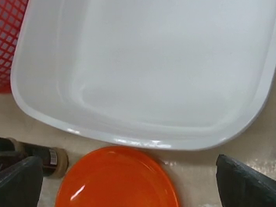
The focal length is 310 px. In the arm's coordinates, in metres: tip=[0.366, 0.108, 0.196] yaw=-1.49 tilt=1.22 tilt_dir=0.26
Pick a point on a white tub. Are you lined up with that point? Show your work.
White tub: at (156, 42)
Spot straight below the gripper: (211, 192)
Error right in the image ≈ -0.047 m
Error up in the image ≈ 0.174 m
Image right, in the arm's axes = (cos(yaw), sin(yaw)) = (cos(-1.49), sin(-1.49)) = (0.081, -0.997)
Image up, in the arm's axes = (-sin(yaw), cos(yaw)) = (0.997, 0.081)
Move = error right * image right + error up * image up = -0.047 * (0.081, -0.997) + 0.174 * (0.997, 0.081) = (0.170, 0.061) m
Goal = tip + move = (0.366, 0.108) + (0.170, 0.061) = (0.536, 0.169) m
Distance to move = sqrt(0.170^2 + 0.061^2) = 0.181 m
Lined up (within 0.02 m)? 0.181 >= 0.02, so no
